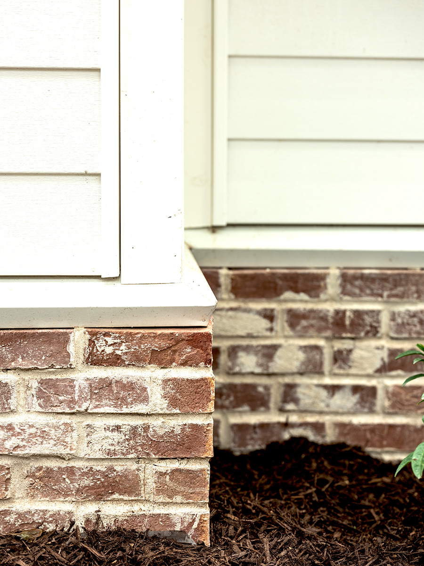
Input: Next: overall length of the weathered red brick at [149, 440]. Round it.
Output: about 20 cm
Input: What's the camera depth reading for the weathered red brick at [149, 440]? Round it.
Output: about 120 cm
